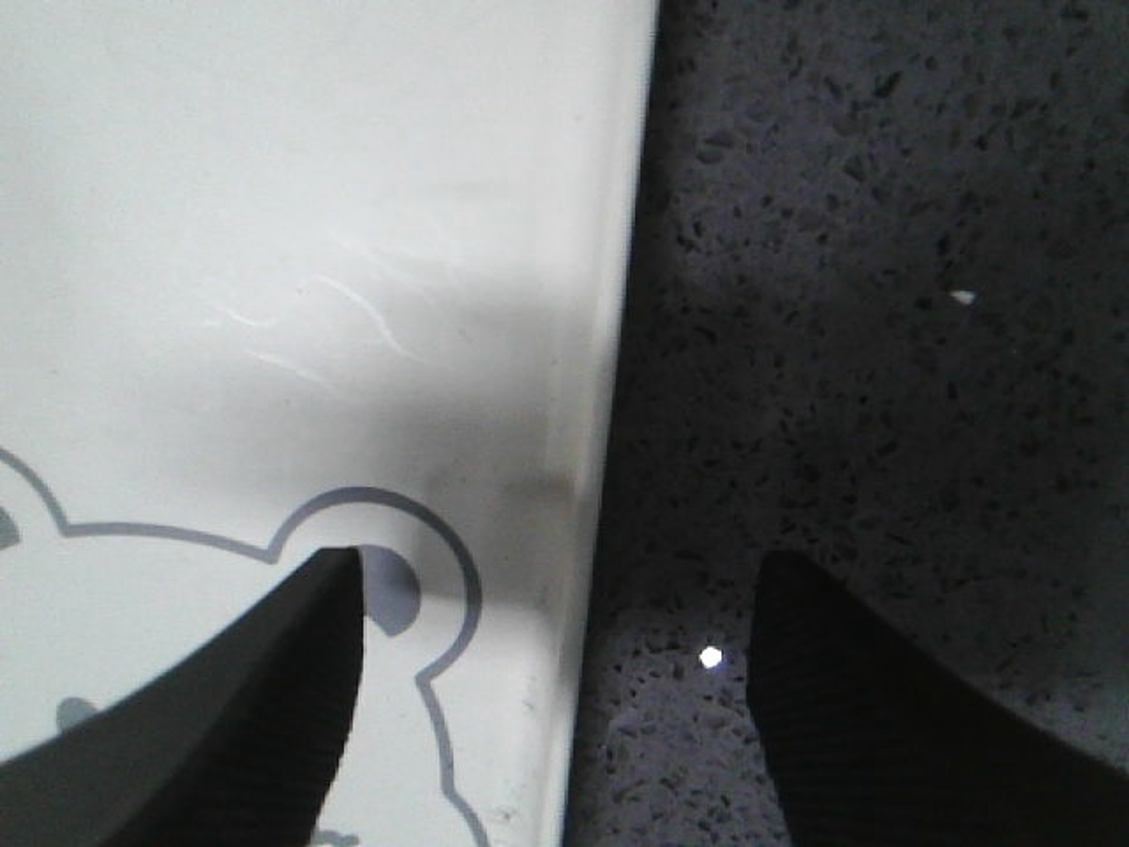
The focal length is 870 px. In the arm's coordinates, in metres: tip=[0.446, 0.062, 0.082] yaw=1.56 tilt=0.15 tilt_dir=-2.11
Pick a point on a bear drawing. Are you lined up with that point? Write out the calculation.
Bear drawing: pixel (440, 583)
Spot straight below the gripper: (559, 608)
Error right in the image ≈ -0.021 m
Error up in the image ≈ -0.007 m, ignoring height (the point only appears above the landing spot because of the viewpoint)
Image right, in the arm's axes = (cos(yaw), sin(yaw)) = (cos(1.56), sin(1.56)) = (0.011, 1.000)
Image up, in the arm's axes = (-sin(yaw), cos(yaw)) = (-1.000, 0.011)
Move = error right × image right + error up × image up = -0.021 × (0.011, 1.000) + (-0.007) × (-1.000, 0.011) = (0.007, -0.021) m
Goal = tip + move = (0.446, 0.062) + (0.007, -0.021) = (0.453, 0.041) m
Distance to move = √(0.007² + (-0.021)²) = 0.022 m
Lined up (within 0.02 m)? 0.022 ≥ 0.02, so no
